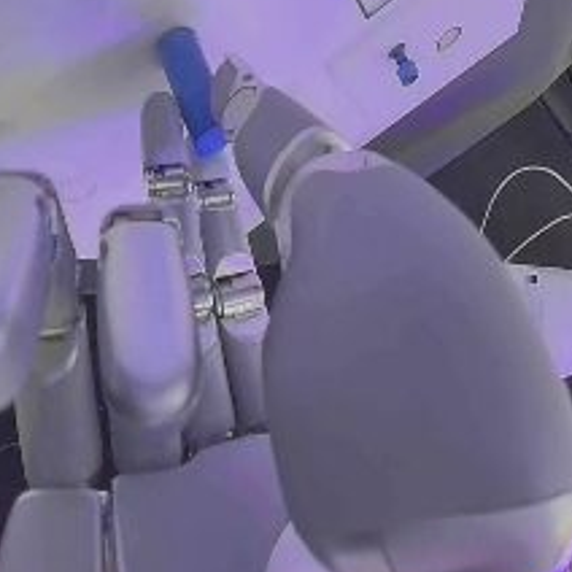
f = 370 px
What distance separates pixel (117, 1) from pixel (184, 36)? [inches] Roughly is fine.
=> Around 1 inch.
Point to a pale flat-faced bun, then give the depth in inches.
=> Pale flat-faced bun not visible.
